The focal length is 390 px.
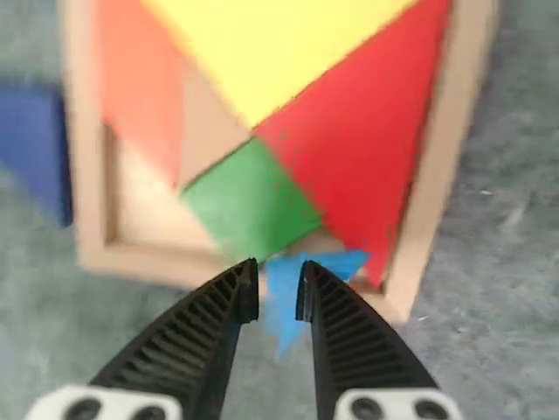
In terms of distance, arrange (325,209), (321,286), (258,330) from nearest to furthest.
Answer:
(321,286) < (325,209) < (258,330)

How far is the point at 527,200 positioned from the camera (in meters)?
0.138

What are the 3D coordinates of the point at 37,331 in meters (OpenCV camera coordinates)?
(-0.111, 0.054, 0.176)

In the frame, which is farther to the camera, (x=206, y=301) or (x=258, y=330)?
(x=258, y=330)

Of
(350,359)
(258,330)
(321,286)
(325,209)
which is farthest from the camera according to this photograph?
(258,330)

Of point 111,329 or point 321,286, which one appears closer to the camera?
point 321,286

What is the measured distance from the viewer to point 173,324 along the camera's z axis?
0.321ft

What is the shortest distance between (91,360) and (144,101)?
12.1 cm

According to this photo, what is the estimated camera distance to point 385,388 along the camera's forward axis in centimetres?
8.1

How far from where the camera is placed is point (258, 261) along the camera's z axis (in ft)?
0.476

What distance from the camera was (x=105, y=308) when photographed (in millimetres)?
170

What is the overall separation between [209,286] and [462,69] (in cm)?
10.2

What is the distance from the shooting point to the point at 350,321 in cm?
10.1

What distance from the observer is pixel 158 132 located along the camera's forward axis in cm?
13.7

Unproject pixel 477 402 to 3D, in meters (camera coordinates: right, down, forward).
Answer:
(0.081, 0.081, 0.167)

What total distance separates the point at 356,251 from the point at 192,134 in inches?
2.83

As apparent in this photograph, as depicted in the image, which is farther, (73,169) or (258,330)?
(258,330)

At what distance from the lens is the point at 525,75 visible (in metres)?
0.126

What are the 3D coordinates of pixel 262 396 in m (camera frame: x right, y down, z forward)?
(-0.011, 0.084, 0.179)

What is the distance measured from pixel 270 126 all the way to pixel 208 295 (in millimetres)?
58

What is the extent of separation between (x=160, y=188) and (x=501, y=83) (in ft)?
0.405

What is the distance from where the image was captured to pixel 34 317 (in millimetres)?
174

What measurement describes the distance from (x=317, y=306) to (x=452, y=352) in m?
0.086
